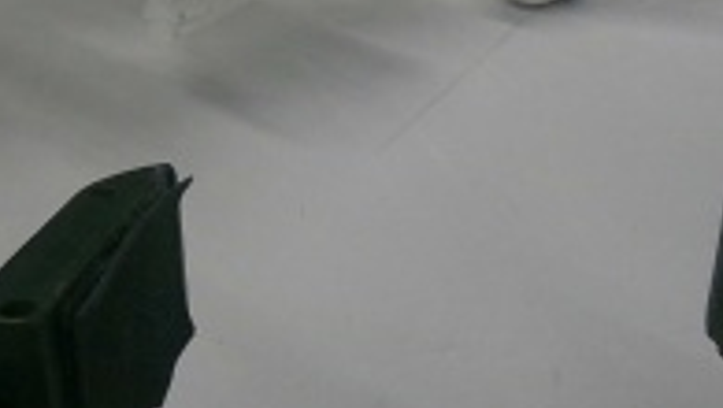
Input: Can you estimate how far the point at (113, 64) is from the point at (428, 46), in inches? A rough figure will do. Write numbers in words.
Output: Four inches.
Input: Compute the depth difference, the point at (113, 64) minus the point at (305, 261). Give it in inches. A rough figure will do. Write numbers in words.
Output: Three inches.
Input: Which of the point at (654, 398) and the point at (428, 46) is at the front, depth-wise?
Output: The point at (654, 398).
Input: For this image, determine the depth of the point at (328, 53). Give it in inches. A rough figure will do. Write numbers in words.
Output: Ten inches.
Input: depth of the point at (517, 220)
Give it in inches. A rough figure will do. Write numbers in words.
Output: Eight inches.
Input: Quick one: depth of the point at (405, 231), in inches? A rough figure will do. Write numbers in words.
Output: Eight inches.
